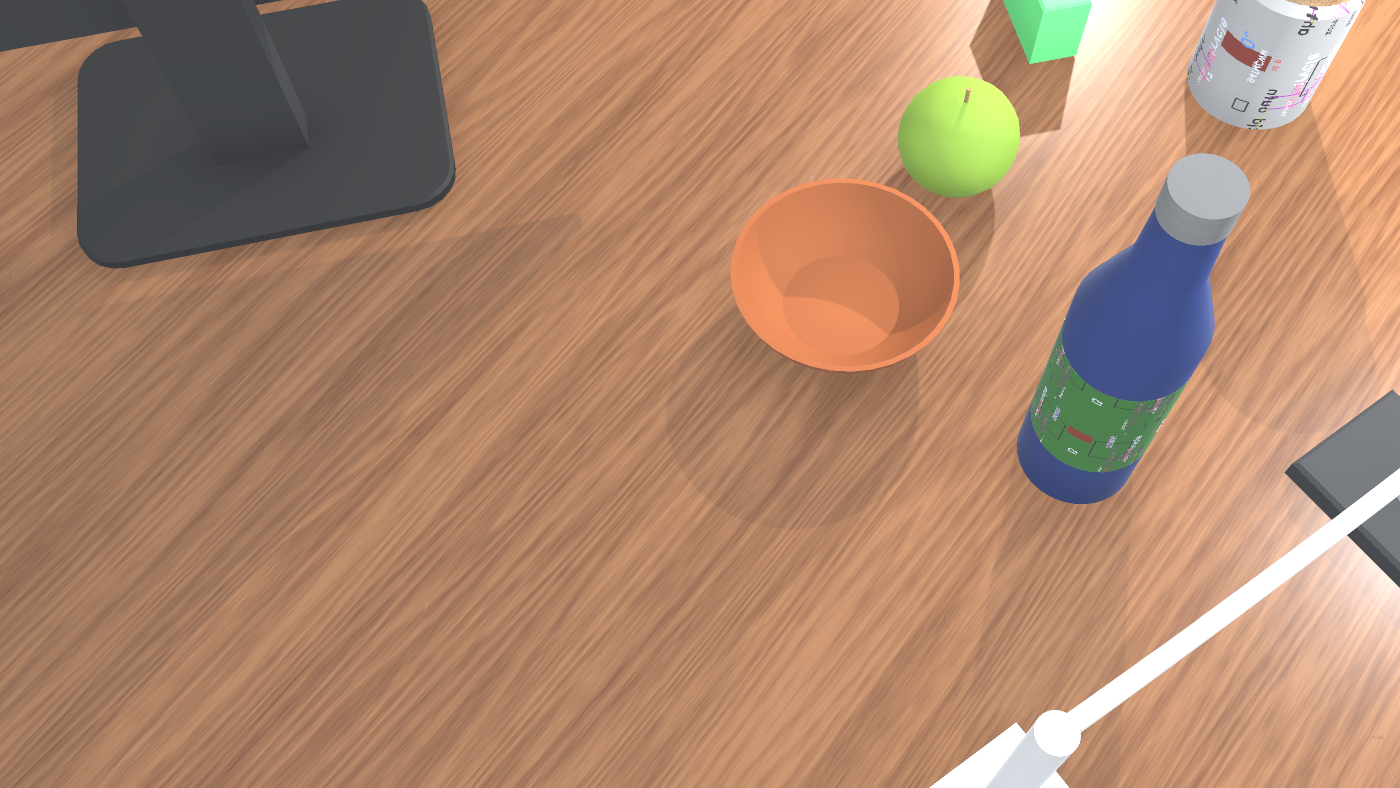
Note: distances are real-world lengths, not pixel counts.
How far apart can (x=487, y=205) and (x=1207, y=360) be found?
41.3cm

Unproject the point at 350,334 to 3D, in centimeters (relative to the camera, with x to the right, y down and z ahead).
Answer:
(-19.5, -3.3, 74.9)

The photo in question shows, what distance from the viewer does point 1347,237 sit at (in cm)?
75.7

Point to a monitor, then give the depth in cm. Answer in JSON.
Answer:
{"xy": [246, 118], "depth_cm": 76.5}

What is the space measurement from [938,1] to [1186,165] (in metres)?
0.384

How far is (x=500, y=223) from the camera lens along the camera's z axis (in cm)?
78.0

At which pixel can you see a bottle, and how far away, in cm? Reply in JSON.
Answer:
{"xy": [1132, 339], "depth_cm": 55.6}

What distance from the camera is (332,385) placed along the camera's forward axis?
2.410ft

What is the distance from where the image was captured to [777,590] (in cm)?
67.2

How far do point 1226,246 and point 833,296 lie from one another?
22.4 cm

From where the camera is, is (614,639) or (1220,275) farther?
(1220,275)

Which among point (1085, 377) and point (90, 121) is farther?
point (90, 121)

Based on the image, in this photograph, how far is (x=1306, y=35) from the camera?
716mm

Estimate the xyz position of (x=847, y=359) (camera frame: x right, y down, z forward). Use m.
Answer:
(0.079, -0.019, 0.723)

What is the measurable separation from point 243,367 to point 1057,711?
0.497 metres

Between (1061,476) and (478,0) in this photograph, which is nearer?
(1061,476)

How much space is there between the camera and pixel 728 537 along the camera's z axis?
0.686 metres

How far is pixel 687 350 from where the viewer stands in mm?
737

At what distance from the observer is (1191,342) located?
0.557 m
